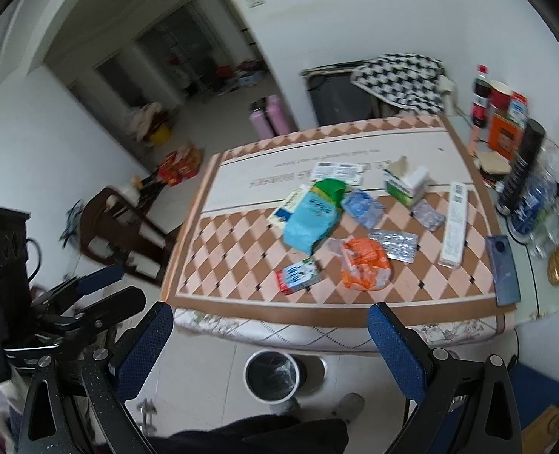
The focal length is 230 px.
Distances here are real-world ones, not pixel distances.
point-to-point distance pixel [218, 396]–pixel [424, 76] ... 207.6 cm
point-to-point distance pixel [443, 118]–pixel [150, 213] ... 268.5 cm
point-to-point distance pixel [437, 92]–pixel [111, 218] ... 176.9 cm
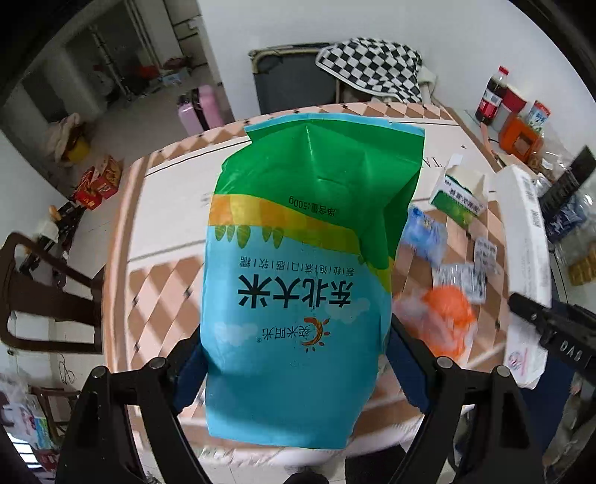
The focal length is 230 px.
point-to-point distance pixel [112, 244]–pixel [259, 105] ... 103.3 cm
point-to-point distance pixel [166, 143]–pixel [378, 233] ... 218.1 cm
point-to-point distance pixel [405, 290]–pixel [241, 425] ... 28.9 cm
